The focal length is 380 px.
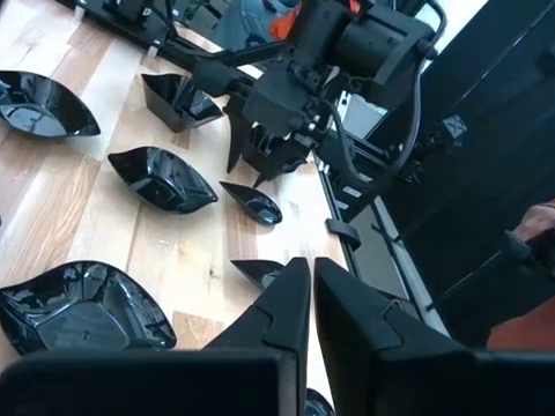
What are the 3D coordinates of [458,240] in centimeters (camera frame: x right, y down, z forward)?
(107.0, 19.6, 220.1)

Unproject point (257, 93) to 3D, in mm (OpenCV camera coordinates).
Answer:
(-18, -105, 342)

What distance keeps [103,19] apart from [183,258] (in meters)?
0.414

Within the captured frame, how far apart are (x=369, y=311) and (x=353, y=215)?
815 millimetres

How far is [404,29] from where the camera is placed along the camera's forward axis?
323 millimetres

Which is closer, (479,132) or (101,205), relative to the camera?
(101,205)

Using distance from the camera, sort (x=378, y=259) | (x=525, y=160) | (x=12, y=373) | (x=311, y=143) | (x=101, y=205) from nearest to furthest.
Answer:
(x=12, y=373)
(x=101, y=205)
(x=311, y=143)
(x=525, y=160)
(x=378, y=259)

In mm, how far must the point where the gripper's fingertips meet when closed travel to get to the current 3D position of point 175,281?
245

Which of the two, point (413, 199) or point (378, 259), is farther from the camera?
point (413, 199)

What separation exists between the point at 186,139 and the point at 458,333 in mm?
2058

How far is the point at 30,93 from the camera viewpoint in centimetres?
35.4

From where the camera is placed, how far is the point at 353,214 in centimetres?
86.8

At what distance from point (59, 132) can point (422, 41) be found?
340 millimetres

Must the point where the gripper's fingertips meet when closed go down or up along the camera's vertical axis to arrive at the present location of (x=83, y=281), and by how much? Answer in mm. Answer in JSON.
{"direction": "down", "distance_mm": 29}

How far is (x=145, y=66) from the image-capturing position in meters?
0.552

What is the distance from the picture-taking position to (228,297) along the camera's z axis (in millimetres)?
351

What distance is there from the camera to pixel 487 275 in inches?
78.61

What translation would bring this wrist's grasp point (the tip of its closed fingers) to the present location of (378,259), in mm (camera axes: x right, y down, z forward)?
(622, 302, 2226)

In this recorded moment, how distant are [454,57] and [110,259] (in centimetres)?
289.4

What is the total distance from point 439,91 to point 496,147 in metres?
0.696

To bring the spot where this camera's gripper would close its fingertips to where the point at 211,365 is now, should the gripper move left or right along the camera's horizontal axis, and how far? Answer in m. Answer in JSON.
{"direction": "left", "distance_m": 0.017}

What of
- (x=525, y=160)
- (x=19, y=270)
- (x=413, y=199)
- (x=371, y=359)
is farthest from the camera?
(x=413, y=199)

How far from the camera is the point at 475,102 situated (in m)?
2.351

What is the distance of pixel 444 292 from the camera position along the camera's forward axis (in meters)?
2.180

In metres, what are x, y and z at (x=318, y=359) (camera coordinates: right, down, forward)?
(0.040, 0.147, 0.360)

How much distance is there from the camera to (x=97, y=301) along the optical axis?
0.822ft
